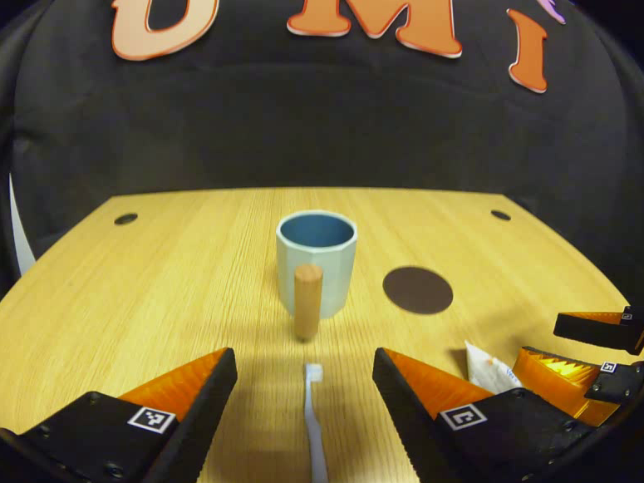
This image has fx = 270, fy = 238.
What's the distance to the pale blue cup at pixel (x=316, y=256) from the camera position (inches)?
8.2 in
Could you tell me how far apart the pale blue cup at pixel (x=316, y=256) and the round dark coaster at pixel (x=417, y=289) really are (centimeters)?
16.3 cm
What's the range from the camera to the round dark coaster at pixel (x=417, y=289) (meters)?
0.304 m
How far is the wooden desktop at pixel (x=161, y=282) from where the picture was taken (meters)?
0.297 m
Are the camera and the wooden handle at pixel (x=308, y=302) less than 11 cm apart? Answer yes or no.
No
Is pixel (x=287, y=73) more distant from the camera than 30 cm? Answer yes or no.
Yes
